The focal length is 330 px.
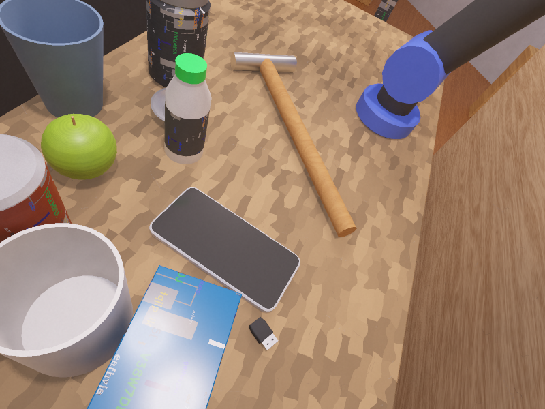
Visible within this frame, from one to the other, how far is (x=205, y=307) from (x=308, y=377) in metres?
0.138

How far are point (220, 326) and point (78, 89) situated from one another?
301mm

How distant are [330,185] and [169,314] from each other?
0.843 feet

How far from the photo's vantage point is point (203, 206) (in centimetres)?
36.8

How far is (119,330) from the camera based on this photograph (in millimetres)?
248

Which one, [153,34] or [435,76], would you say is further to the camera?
[435,76]

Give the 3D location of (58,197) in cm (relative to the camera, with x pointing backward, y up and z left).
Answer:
(-25.0, 0.5, 16.4)

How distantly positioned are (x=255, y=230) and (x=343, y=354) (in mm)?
157

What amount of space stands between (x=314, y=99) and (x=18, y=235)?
45.8 cm

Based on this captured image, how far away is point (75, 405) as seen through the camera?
0.820ft

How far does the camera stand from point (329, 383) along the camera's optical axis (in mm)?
310

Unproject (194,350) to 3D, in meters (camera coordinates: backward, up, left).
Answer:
(-0.224, -0.100, 0.054)

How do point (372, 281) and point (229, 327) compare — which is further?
point (372, 281)

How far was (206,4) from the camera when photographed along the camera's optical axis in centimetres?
39.9

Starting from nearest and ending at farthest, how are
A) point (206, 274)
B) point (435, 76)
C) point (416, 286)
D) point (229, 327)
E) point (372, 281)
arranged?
1. point (229, 327)
2. point (206, 274)
3. point (372, 281)
4. point (435, 76)
5. point (416, 286)

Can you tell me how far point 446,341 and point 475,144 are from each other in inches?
19.62

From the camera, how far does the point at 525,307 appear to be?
43.0 cm

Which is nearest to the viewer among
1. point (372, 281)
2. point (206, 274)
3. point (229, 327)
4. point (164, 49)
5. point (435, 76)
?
point (229, 327)

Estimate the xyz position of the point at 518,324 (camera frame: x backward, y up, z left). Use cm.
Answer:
(-42.7, -15.7, -32.2)

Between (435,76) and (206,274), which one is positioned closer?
(206,274)

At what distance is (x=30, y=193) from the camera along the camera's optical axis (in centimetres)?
20.9

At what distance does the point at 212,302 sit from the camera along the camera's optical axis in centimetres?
24.5

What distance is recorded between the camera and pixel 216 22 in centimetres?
60.1
